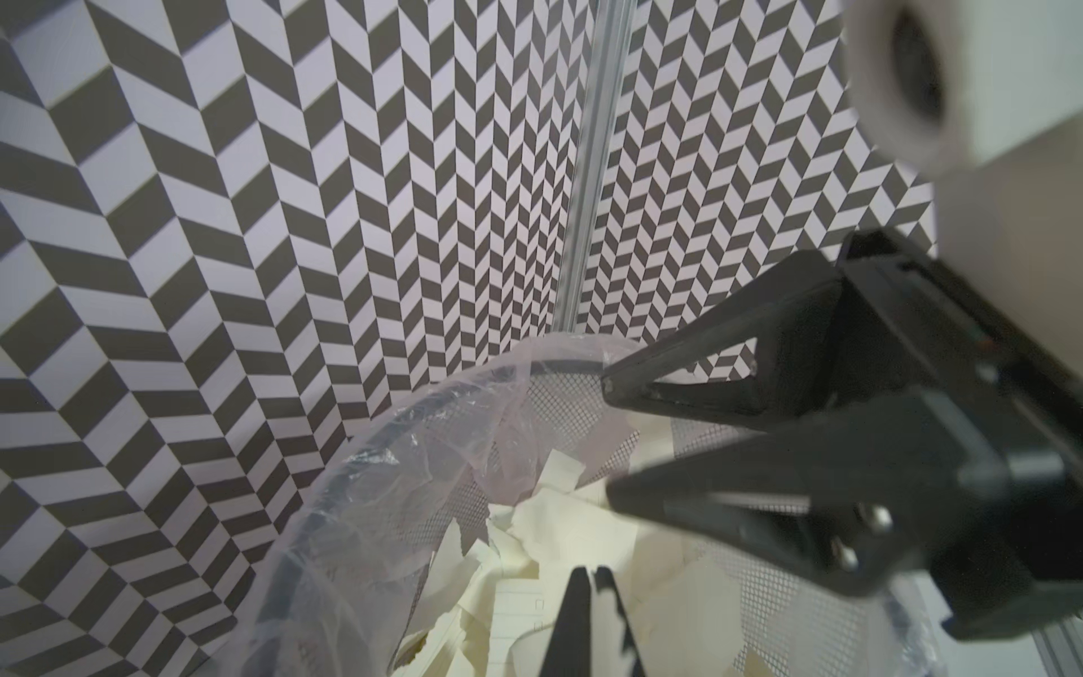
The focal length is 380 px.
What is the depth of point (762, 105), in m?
0.41
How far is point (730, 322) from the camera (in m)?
0.12
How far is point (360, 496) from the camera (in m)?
0.15
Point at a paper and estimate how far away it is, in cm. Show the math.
Pixel: (520, 598)
Opposite edges: (491, 626), (533, 630)
Span in the image = sqrt((533 - 491)^2 + (630 - 626)^2) = 42 px
Physical span: about 2.2 cm
Depth = focal length * physical span / span in the image = 380 * 2.2 / 42 = 19.9 cm
